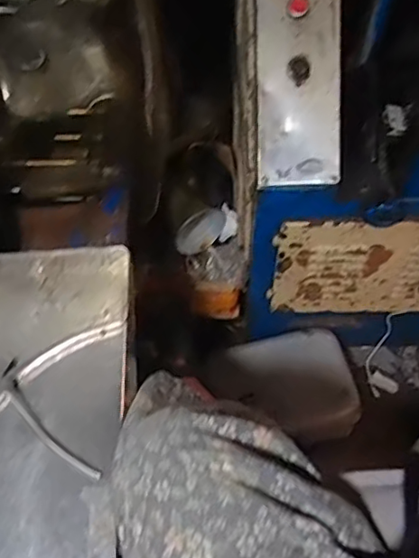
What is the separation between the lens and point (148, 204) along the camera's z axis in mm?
849

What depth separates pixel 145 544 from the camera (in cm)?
44.5

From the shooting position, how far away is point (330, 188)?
3.083ft

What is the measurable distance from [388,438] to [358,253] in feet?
1.782

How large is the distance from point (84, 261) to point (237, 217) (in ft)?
1.822

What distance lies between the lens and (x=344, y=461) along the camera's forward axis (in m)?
1.333

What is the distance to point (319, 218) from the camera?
1006mm

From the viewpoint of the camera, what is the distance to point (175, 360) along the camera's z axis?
35.95 inches

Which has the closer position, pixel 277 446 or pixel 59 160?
pixel 277 446

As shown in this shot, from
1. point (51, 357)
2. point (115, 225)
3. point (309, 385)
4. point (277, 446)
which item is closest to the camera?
point (277, 446)

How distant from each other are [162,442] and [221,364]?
81.7 centimetres

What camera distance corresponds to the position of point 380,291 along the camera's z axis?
3.910 feet

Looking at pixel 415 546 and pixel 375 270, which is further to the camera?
pixel 375 270

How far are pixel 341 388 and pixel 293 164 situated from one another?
545 millimetres

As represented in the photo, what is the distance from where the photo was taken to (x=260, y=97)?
36.45 inches

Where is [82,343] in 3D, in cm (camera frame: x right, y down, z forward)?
(-14.0, 7.1, 64.2)

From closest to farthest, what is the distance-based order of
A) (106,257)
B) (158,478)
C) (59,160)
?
1. (158,478)
2. (106,257)
3. (59,160)

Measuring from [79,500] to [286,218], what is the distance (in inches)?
23.85

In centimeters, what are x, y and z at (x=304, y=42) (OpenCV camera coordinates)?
(14.5, -36.2, 90.9)

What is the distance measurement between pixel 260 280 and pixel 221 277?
0.262 ft

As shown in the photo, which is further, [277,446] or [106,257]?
[106,257]

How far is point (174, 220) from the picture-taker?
3.849 feet

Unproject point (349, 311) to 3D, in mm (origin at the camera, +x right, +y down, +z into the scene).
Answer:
(299, 71, 1273)
